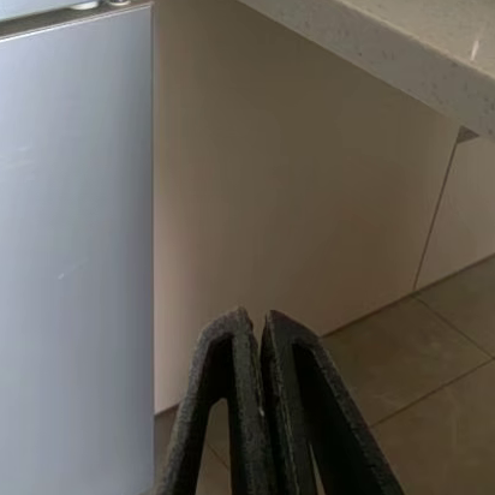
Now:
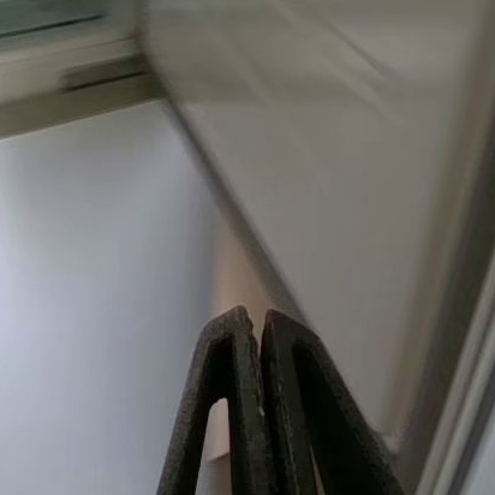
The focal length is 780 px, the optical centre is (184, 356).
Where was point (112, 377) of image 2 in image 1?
[50, 325]
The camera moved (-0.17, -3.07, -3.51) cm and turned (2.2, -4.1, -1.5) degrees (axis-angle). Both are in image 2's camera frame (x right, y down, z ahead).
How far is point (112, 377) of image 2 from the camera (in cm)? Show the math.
Same point in image 1: (50, 325)
Lens distortion: small
Without the rotation = (50, 325) rotated by (-2.2, 4.1, 1.5) degrees = (107, 352)
Disparity in y = 352 - 377 = -25 px
Pixels from centre = 352 - 356 = -4 px
Depth = (focal length · move down - pixels from centre · move ahead) / disparity = (780 · (-3.07) - (-4) · (-3.51)) / (-25) = (-2394.6 - 14.04) / (-25) = -2408.64 / (-25) = 96.3 cm
